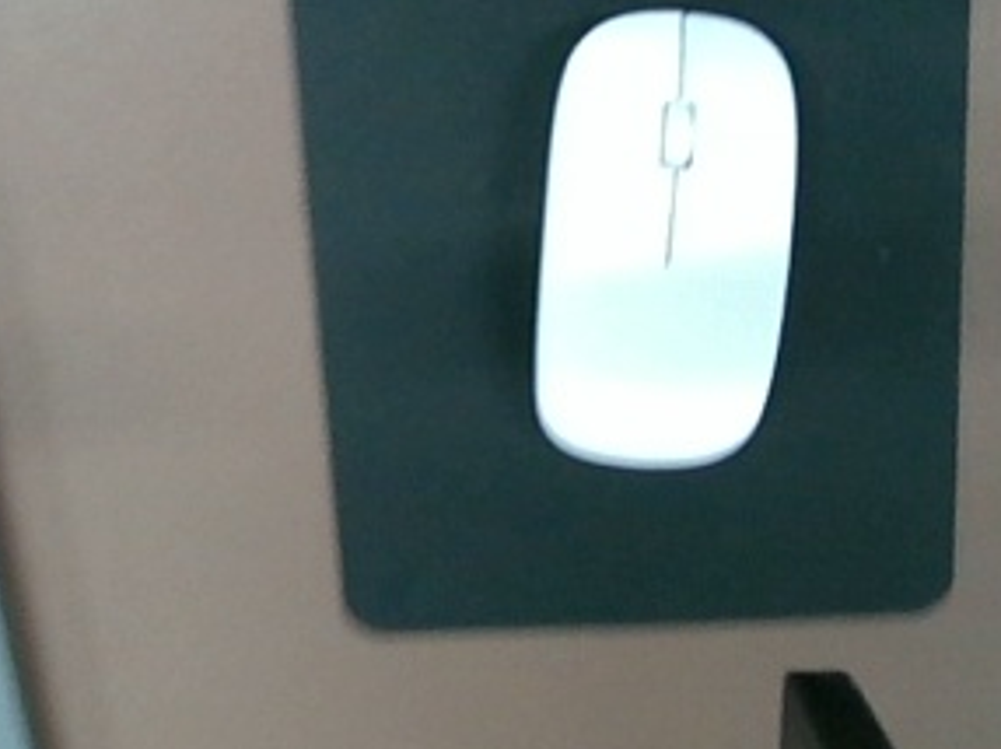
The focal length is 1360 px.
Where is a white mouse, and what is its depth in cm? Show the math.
Position in the image: (670, 211)
Endpoints: (651, 466), (682, 12)
Span in pixels = √((682 − 651)² + (466 − 12)²) = 455 px
True span ≈ 11.2 cm
Depth = focal length × true span / span in pixels = 1360 × 11.2 / 455 = 33.5 cm
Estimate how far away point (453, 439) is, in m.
0.358
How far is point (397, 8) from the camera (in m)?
0.330
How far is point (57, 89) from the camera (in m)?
0.337
